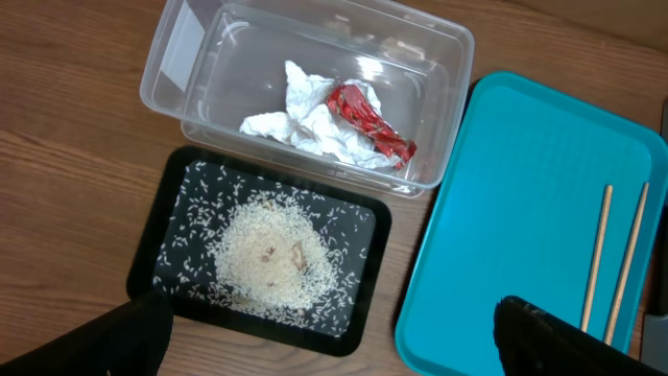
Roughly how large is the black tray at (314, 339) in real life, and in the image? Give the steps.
Physical size ≈ 28.5 cm
Edges: (149, 220), (373, 284)
Size in the image = sqrt((373 - 149)^2 + (284 - 220)^2) = 233 px
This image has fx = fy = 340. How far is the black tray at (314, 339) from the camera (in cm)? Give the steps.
Distance = focal length * physical size / size in the image = 340 * 28.5 / 233 = 41.6 cm
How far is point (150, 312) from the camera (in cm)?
8.4
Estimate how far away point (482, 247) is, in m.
0.450
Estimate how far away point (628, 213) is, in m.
0.474
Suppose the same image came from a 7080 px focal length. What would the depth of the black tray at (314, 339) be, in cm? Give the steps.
Distance = focal length * physical size / size in the image = 7080 * 28.5 / 233 = 866.0 cm
